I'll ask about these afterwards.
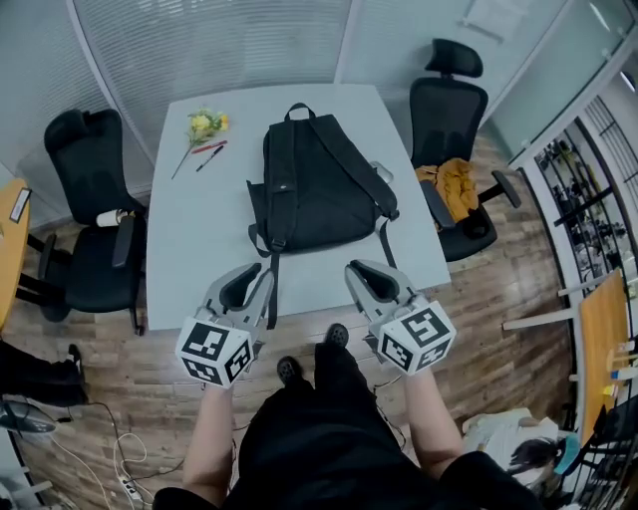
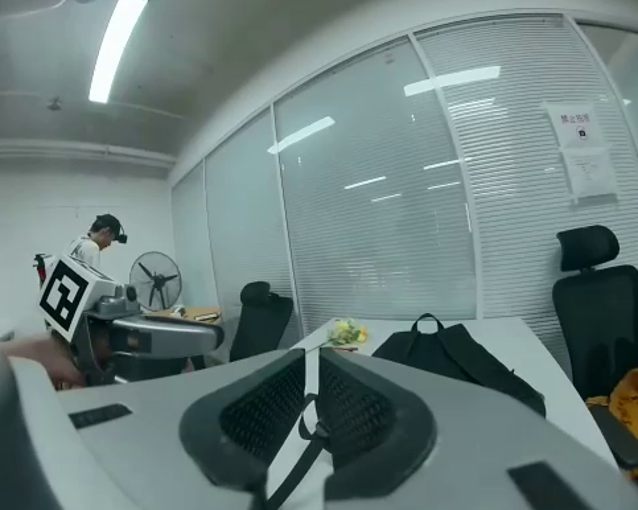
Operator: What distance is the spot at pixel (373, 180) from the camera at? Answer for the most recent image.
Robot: about 102 cm
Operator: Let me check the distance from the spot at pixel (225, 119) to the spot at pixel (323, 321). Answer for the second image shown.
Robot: about 208 cm
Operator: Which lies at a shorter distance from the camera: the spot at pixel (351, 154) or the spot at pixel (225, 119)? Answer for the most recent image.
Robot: the spot at pixel (351, 154)
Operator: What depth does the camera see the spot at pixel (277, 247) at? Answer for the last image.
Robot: about 141 cm
